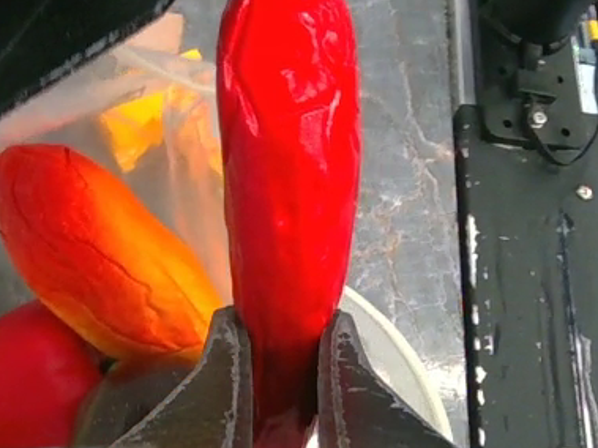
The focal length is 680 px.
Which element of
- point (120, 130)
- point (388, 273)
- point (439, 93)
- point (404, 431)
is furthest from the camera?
point (439, 93)

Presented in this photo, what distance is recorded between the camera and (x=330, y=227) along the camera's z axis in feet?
0.388

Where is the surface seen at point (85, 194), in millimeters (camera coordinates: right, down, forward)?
(-78, -11, 249)

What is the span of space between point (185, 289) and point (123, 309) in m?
0.023

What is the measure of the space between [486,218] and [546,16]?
0.134m

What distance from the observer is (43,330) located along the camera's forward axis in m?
0.267

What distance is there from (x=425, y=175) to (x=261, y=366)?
1.053ft

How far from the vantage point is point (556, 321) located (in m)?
0.390

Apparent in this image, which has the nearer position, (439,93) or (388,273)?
(388,273)

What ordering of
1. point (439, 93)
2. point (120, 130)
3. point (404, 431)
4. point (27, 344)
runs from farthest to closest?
point (439, 93) > point (120, 130) > point (27, 344) > point (404, 431)

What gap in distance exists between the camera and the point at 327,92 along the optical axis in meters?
0.111

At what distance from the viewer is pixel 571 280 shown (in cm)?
40.0

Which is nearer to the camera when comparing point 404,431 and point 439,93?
point 404,431

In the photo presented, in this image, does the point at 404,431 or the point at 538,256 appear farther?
the point at 538,256

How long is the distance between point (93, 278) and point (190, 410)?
0.539ft

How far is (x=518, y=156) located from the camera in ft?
1.410

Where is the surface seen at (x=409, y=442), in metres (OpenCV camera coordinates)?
(0.013, 0.025, 0.078)

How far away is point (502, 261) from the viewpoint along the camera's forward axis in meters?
0.399

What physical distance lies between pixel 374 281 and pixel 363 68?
0.465 ft

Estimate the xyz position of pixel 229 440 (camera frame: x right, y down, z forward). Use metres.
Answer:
(-0.008, 0.025, 0.078)

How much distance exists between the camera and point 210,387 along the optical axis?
9.7 cm

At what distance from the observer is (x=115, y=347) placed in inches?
9.77
